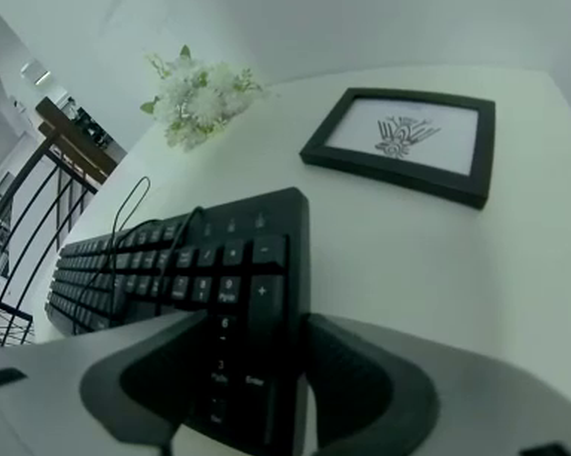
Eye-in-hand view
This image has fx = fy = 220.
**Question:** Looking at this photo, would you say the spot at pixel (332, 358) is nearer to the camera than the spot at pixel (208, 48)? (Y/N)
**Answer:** Y

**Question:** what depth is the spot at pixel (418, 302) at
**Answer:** 12.3 cm

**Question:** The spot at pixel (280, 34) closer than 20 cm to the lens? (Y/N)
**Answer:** N

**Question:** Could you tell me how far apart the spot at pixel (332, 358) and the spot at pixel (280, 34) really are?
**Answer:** 36.7 cm

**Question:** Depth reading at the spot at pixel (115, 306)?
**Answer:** 13.0 cm

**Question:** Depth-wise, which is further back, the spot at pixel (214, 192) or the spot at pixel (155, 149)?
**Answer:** The spot at pixel (155, 149)

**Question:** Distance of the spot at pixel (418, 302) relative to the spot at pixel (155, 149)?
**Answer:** 49.4 cm

